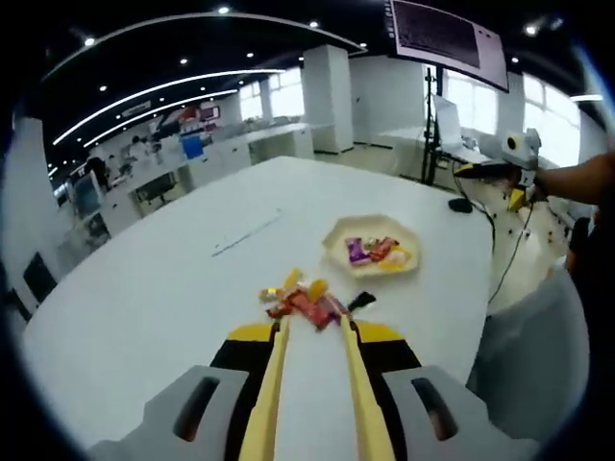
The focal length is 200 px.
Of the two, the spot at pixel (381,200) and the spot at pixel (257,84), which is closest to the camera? spot at pixel (381,200)
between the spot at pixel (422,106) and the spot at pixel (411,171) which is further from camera spot at pixel (422,106)
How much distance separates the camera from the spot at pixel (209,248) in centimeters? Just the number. 49
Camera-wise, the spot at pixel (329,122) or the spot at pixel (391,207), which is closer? spot at pixel (391,207)
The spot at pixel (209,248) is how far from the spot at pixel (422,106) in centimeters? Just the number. 475
